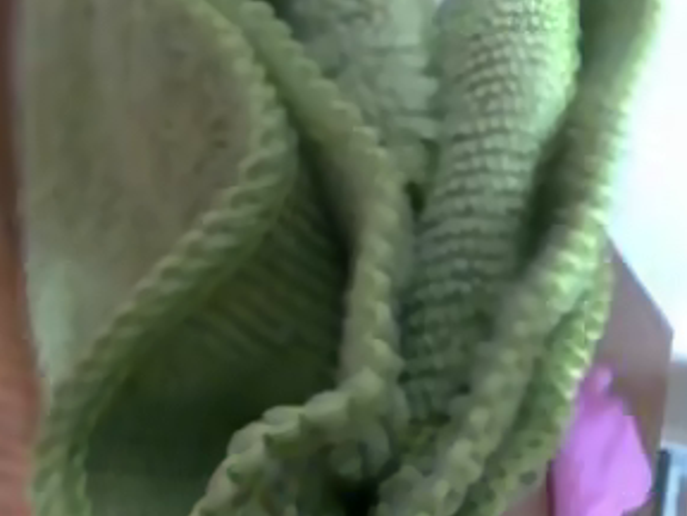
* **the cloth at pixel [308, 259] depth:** 0.08m
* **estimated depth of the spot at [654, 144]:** 0.57m
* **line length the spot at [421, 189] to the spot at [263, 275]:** 0.02m
